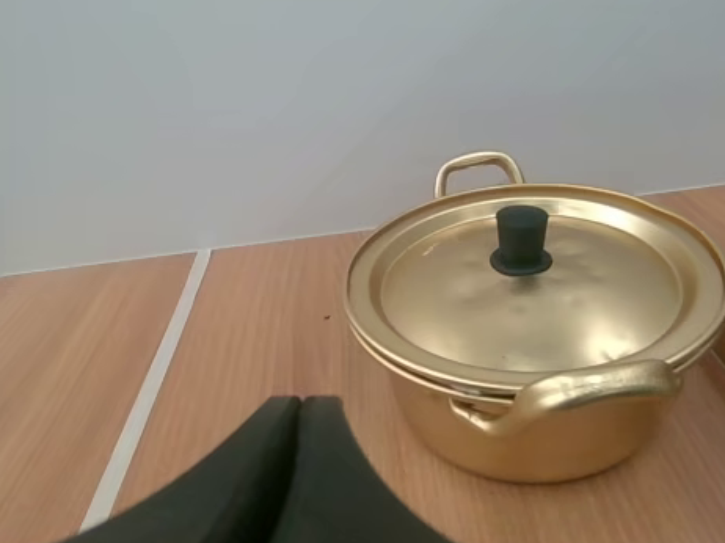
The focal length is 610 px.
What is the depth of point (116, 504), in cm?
28.6
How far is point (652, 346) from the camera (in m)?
0.227
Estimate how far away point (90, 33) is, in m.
0.416
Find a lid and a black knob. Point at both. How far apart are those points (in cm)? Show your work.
Lid: pixel (499, 287), depth ~ 26.6 cm
Black knob: pixel (520, 256), depth ~ 26.9 cm
Gap in the image plane ~ 1.7 cm
Depth gap = 26.9 - 26.6 = 0.3 cm
Total distance = sqrt(gap in the image plane**2 + depth gap**2) = sqrt(1.7**2 + 0.3**2) = 1.7 cm
